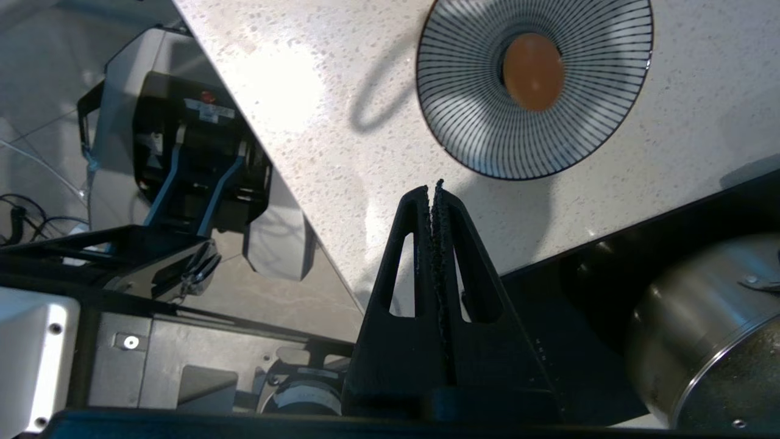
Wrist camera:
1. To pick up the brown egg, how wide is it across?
4.5 centimetres.
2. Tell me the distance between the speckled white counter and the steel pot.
39.2 centimetres.
